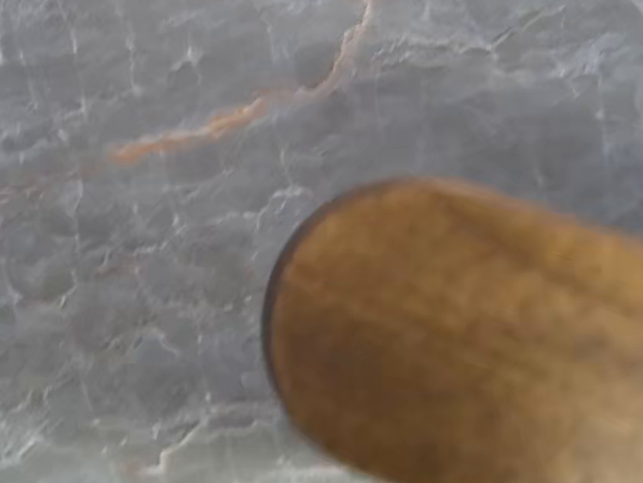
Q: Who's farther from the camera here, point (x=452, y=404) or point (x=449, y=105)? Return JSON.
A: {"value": "point (x=449, y=105)"}
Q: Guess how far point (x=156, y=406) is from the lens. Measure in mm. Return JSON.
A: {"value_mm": 171}
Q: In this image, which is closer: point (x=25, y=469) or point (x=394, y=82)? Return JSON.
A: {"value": "point (x=25, y=469)"}
